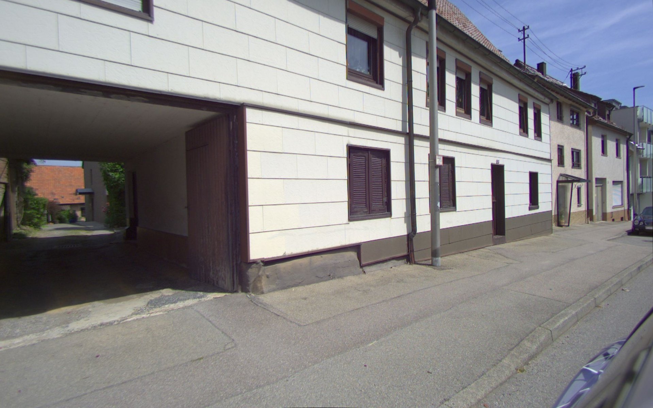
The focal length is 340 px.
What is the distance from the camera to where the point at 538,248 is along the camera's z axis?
910 centimetres

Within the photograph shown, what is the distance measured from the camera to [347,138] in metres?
5.68

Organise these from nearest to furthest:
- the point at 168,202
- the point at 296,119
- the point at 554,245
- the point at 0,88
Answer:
the point at 0,88 → the point at 296,119 → the point at 168,202 → the point at 554,245

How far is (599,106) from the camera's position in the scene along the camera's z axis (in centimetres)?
2395

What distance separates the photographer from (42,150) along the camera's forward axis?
747cm

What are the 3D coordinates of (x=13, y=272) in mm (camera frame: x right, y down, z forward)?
(-5693, 1291, 6234)

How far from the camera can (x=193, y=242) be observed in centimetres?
535

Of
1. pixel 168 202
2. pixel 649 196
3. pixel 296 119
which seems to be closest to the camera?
pixel 296 119

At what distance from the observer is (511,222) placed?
1045cm

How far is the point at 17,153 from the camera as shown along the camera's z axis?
790 centimetres

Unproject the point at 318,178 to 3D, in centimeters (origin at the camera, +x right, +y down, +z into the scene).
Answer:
(-5, -32, 524)

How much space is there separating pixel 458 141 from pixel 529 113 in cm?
562

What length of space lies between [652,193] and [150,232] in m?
42.1

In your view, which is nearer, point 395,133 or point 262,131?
point 262,131

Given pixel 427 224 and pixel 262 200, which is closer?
pixel 262 200

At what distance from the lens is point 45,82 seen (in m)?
3.23

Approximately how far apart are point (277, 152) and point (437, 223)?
171 inches

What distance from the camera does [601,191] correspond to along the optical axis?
23028 millimetres

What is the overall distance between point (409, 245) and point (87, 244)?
9.39 meters

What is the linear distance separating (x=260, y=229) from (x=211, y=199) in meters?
0.95

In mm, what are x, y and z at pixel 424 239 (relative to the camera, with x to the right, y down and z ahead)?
(2182, 813, 7158)

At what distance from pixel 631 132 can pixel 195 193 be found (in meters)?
33.8

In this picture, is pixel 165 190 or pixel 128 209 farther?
pixel 128 209
